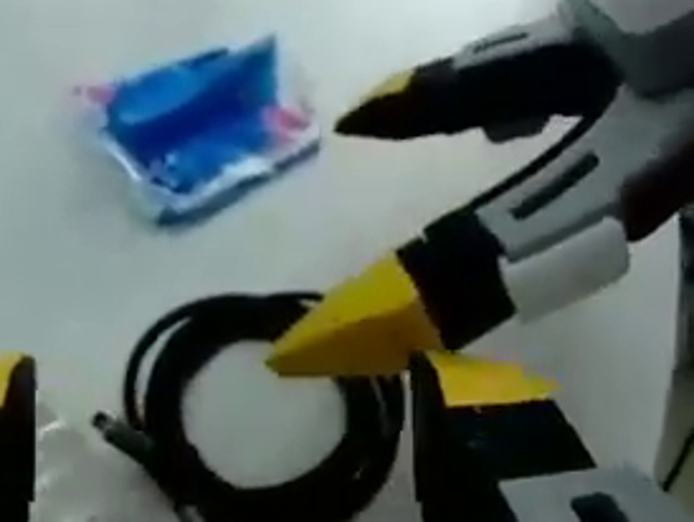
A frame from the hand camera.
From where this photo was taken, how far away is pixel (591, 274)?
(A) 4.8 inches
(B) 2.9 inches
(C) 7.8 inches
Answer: (A) 4.8 inches
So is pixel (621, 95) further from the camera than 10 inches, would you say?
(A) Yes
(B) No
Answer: (B) No
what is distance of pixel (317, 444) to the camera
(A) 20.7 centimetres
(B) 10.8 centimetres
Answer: (A) 20.7 centimetres
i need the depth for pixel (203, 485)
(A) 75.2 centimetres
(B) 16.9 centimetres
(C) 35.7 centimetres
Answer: (B) 16.9 centimetres
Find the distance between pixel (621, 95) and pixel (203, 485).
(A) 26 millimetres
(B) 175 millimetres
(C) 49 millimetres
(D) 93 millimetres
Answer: (B) 175 millimetres
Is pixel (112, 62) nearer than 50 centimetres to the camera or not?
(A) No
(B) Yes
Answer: (B) Yes
